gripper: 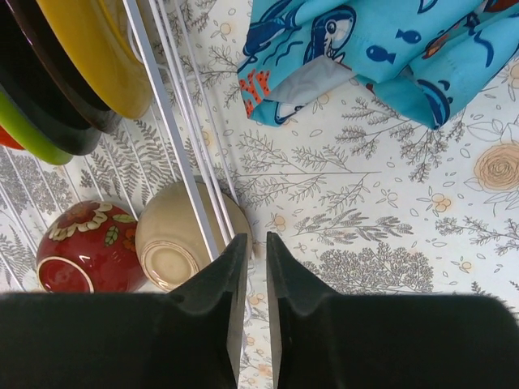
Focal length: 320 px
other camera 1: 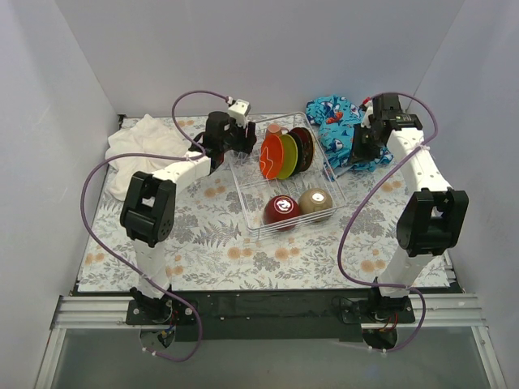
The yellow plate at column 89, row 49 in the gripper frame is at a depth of 171 millimeters.
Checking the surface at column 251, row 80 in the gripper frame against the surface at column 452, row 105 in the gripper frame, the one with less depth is the surface at column 452, row 105 in the gripper frame.
